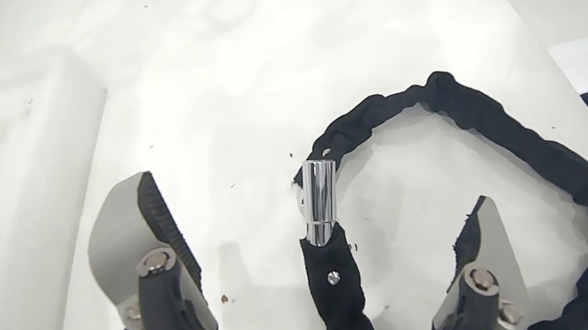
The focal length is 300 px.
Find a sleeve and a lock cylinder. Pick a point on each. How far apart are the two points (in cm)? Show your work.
Sleeve: pixel (564, 172), depth ≈ 17.7 cm
Lock cylinder: pixel (317, 208), depth ≈ 16.3 cm
Difference in the image plane ≈ 15.3 cm
Depth difference = 17.7 − 16.3 = 1.4 cm
Straight-line distance = √(difference in the image plane² + depth difference²) = √(15.3² + 1.4²) = 15.4 cm
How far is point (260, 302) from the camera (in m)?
0.178
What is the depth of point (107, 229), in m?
0.088
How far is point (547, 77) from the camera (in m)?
0.232
